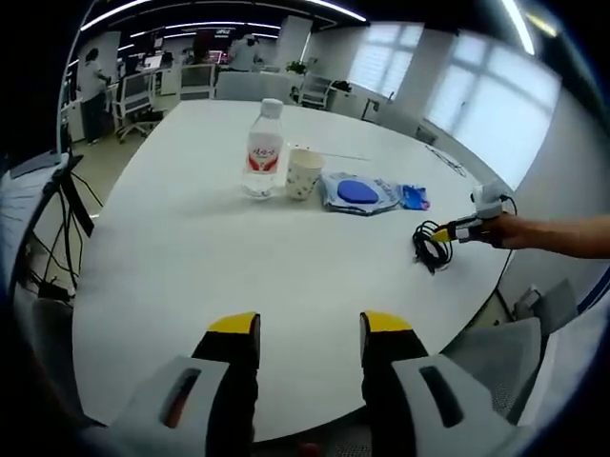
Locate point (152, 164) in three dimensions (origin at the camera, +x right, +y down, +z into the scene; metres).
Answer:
(-0.369, -0.146, 0.347)

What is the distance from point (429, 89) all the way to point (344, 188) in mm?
3026

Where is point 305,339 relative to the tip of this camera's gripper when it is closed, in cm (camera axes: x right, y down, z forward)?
(-0.4, 8.2, 8.6)

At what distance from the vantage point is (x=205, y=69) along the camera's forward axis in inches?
60.49

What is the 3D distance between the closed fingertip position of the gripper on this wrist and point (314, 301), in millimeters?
134

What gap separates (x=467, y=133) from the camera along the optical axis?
176.4cm

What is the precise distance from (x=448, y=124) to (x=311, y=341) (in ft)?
9.728

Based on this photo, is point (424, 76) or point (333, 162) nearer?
point (333, 162)

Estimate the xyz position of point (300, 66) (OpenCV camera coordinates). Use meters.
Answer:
(-0.178, -2.855, 2.734)

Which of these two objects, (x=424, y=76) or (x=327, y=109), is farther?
(x=327, y=109)

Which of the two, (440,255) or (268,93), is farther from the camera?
(268,93)

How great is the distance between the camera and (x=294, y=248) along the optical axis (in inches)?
11.89

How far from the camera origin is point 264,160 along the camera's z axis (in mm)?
293

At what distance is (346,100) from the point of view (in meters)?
2.917

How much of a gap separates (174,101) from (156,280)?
185.11 inches

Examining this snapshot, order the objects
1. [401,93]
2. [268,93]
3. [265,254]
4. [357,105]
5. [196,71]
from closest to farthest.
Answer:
[265,254], [268,93], [196,71], [401,93], [357,105]

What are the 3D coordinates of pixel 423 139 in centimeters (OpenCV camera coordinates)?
(144.0, -111.5, 210.1)

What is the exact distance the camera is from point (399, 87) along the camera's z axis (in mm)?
2494

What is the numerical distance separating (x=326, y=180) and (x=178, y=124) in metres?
0.559

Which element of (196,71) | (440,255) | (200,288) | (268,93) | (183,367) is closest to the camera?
(183,367)

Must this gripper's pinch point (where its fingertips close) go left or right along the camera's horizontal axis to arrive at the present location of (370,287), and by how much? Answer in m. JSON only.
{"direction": "right", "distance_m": 0.093}

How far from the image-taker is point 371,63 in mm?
2942

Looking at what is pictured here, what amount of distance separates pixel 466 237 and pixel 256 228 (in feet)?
1.359

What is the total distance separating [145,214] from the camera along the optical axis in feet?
0.838

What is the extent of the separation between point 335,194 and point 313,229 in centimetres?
11.4

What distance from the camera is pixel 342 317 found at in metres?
0.243

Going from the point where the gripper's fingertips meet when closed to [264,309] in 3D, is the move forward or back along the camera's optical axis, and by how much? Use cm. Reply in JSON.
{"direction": "forward", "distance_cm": 9.9}
